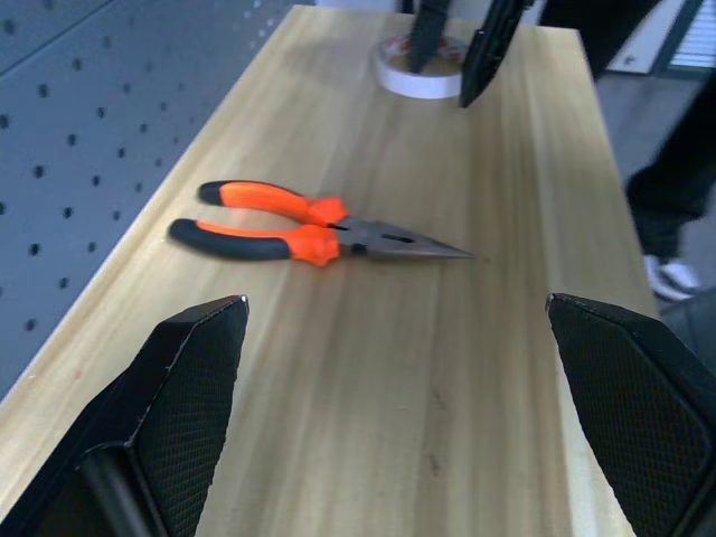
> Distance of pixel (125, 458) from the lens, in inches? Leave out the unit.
2.2
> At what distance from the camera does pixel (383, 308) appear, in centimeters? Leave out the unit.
21.6
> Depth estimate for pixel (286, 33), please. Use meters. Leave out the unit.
0.414
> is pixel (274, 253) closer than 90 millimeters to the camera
Nope
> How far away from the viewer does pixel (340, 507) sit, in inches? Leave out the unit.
6.3
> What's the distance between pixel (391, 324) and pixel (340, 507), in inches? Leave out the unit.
3.2
